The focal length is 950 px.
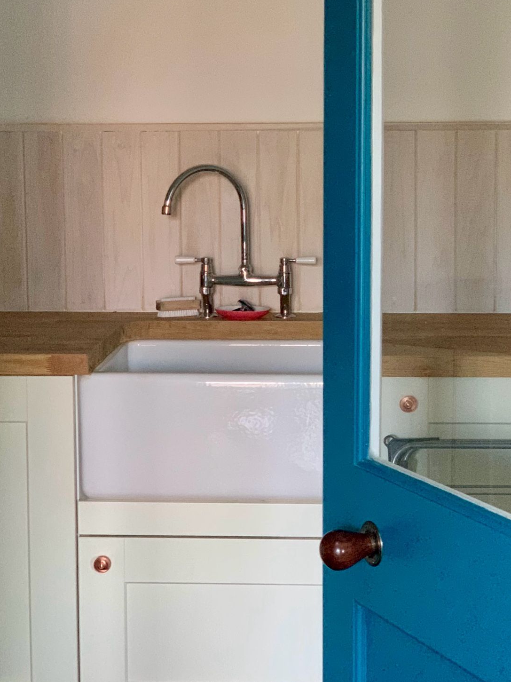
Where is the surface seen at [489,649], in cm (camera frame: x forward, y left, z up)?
(83, -20, -27)

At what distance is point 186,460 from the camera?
5.92ft

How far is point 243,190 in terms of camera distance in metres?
2.32

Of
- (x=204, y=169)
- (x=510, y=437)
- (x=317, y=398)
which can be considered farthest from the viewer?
(x=204, y=169)

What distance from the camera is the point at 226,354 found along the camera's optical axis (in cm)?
224

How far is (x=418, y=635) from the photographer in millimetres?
920

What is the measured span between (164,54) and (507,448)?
5.69 feet

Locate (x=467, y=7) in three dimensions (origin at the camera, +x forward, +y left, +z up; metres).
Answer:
(0.88, -0.20, 0.32)

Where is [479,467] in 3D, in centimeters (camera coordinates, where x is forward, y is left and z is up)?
(88, -21, -12)

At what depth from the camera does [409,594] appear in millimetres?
926

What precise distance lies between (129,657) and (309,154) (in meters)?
1.23

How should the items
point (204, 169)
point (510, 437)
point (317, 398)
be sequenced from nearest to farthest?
point (510, 437)
point (317, 398)
point (204, 169)

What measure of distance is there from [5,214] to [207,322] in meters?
0.60

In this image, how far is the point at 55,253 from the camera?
7.87 feet

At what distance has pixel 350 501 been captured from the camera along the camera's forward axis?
1.02 m

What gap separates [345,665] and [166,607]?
819mm

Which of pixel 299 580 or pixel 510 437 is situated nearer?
pixel 510 437

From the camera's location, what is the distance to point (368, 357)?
987mm

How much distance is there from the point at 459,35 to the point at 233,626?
125cm

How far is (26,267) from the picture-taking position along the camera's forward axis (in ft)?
7.90

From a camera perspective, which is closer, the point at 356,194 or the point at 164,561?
the point at 356,194

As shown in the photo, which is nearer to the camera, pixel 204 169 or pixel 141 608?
pixel 141 608

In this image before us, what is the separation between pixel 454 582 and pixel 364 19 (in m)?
0.56
